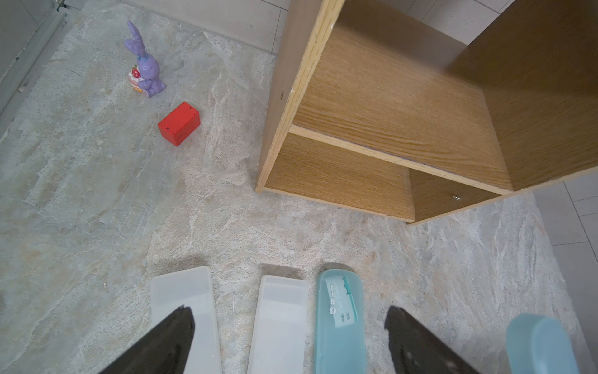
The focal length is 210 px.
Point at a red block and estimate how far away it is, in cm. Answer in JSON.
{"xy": [179, 123], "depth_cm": 31.3}
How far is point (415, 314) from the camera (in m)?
0.36
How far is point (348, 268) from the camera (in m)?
0.35
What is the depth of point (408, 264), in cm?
38.6
